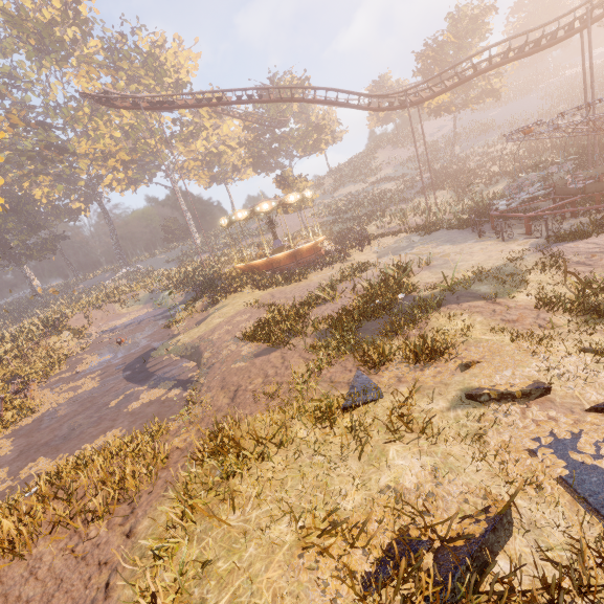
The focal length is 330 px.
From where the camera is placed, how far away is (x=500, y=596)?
2773mm

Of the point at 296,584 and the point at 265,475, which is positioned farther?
the point at 265,475

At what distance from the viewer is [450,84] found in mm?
24688

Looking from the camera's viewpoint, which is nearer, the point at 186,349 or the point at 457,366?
the point at 457,366

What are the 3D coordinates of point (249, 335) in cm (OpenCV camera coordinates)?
(-183, 118, 1157)

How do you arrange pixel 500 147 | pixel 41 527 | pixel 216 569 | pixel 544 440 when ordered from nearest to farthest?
pixel 216 569 < pixel 544 440 < pixel 41 527 < pixel 500 147

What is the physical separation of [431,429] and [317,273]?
15.6m

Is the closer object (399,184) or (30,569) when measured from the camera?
(30,569)

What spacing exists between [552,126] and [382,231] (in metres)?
15.0

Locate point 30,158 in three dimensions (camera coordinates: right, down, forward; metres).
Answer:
(-34.18, -18.01, 42.32)

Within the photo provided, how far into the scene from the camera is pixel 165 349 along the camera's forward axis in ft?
50.6

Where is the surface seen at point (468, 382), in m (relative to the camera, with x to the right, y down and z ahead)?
(2.88, 1.40, 5.80)

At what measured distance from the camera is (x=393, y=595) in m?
2.85

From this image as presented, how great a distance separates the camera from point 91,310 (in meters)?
32.2

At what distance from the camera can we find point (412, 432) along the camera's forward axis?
16.6 feet

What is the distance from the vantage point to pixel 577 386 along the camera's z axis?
518cm

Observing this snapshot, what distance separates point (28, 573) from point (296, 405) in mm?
4741

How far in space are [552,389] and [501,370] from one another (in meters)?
0.74

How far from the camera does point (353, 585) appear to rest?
2.98 m

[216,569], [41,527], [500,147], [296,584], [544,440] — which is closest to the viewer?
[296,584]

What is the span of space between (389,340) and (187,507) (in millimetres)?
5536

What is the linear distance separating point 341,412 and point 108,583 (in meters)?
3.93

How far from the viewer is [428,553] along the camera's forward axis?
3444 millimetres
